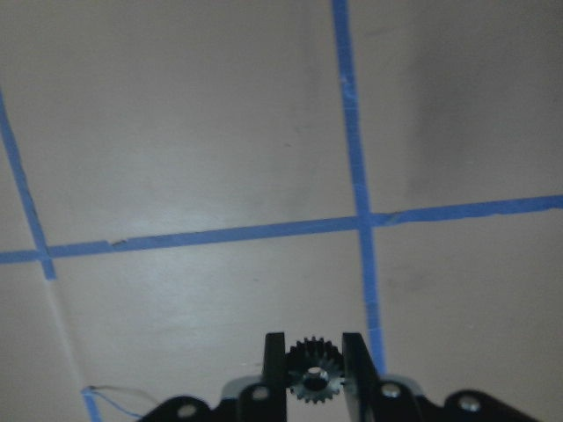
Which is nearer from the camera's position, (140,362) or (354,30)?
(354,30)

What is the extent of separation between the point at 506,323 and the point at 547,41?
190mm

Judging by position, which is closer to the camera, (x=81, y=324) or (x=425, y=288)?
(x=425, y=288)

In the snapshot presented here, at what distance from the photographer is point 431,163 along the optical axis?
10.62 inches

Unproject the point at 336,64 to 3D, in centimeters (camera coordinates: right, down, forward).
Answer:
(3.4, -9.3, 25.8)

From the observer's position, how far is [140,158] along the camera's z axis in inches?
11.34

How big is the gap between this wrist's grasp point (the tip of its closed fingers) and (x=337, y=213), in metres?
0.140

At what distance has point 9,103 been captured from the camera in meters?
0.286

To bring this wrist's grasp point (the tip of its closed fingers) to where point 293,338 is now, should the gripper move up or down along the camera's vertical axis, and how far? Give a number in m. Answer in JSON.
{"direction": "down", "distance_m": 0.041}

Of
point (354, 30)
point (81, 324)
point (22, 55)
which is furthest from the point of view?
point (81, 324)

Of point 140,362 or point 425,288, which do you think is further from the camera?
point 140,362

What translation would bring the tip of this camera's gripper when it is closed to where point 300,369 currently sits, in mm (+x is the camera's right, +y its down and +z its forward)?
(-5, 1, -10)

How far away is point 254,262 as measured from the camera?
30.2cm

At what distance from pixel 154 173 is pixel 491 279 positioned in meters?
0.249

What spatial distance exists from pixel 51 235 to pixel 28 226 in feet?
0.062

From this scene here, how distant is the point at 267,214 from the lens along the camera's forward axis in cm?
29.0

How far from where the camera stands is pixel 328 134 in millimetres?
271

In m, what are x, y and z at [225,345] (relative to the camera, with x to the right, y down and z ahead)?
(-0.046, 0.107, 0.324)

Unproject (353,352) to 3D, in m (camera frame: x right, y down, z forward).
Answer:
(0.024, 0.048, 0.140)

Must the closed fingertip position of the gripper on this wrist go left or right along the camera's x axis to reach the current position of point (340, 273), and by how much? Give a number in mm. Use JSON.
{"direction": "right", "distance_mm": 30}

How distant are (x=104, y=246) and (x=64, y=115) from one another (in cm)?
9.8

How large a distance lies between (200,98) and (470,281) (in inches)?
8.90

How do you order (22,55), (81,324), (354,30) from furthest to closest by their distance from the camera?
(81,324)
(22,55)
(354,30)

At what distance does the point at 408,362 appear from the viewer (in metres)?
0.312

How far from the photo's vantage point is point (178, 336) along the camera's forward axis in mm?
326

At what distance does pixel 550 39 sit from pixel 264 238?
219mm

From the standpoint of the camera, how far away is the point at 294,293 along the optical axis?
0.305 meters
